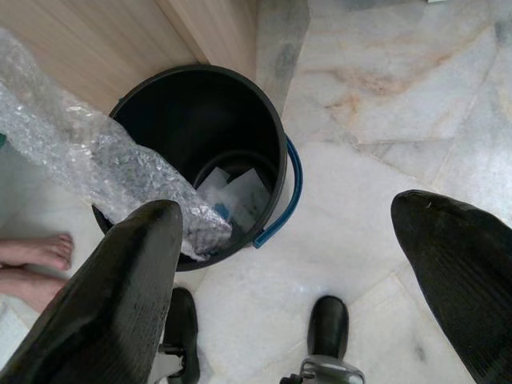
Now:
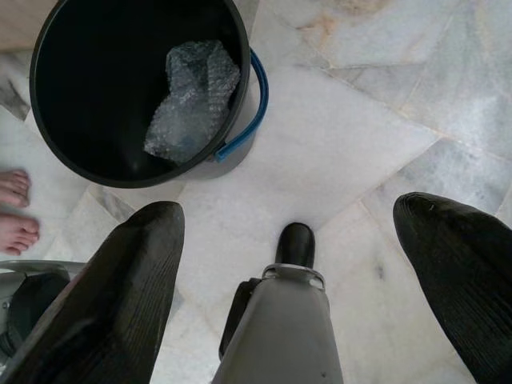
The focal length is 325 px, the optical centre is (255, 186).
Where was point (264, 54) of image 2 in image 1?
[295, 131]
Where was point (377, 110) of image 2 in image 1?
[407, 183]
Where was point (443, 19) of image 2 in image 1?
[467, 99]
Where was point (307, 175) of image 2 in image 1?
[339, 247]
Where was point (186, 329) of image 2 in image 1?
out of view
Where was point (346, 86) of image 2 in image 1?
[375, 161]
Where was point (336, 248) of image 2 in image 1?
[371, 324]
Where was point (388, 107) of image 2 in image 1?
[418, 181]
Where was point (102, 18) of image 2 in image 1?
[154, 111]
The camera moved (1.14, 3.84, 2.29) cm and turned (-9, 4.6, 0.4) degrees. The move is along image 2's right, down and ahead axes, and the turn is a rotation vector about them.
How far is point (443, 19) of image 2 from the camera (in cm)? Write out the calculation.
In image 1: (467, 99)
Lens distortion: small
Corrected for the turn = (467, 99) rotated by (9, -4.6, -0.4) degrees = (441, 46)
Disparity in y = 46 - 19 = 27 px
Pixels from centre = 46 - 186 = -140 px
Depth = (focal length × move down - pixels from centre × move ahead) / disparity = (325 × 3.84 - (-140) × 2.29) / 27 = (1248 - (-320.6)) / 27 = 1568.6 / 27 = 58.1 cm
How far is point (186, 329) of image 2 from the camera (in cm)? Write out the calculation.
In image 1: out of view, so can't triangulate
Estimated depth ≈ 67.4 cm
